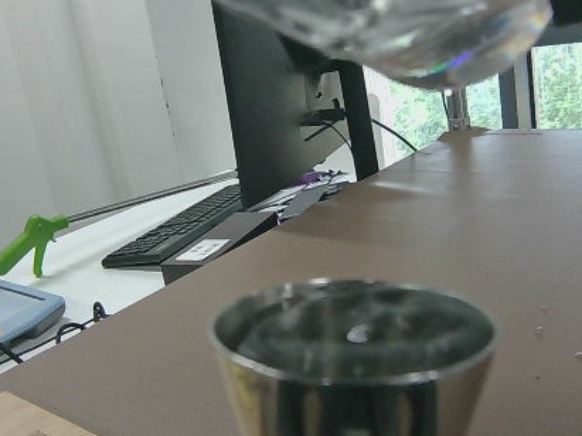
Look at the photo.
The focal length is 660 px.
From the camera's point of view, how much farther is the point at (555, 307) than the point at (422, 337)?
Roughly 0.429m.
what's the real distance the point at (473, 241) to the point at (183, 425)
About 0.406m, straight-line.
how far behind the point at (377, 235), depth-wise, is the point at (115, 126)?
The point at (115, 126) sits 1.683m further back.
